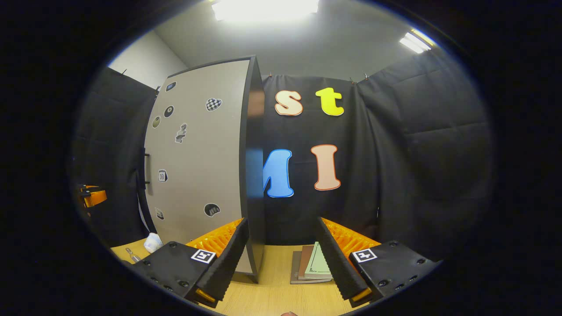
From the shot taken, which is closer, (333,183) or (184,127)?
(184,127)

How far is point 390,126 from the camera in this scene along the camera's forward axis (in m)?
0.604

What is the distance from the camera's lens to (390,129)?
0.606 m

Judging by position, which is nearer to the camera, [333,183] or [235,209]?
[235,209]

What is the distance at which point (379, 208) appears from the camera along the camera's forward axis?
651 mm

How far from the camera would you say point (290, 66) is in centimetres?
100.6

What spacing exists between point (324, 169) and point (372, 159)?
1.063 feet

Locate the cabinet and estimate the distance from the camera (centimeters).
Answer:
(197, 153), 29.3 centimeters

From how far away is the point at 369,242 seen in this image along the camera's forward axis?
0.257 ft

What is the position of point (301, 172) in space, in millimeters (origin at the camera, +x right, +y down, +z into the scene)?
(116, 75, 801)

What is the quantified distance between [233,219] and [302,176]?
1.873ft

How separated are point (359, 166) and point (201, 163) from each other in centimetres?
81.1

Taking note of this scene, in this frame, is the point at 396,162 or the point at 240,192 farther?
the point at 396,162

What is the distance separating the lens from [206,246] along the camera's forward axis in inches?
3.04

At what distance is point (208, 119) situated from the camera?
0.978 ft

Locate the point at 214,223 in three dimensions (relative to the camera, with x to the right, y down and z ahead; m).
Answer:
(-0.162, 0.170, 0.282)

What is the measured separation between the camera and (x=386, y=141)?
645 mm

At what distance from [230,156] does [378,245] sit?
0.977 ft
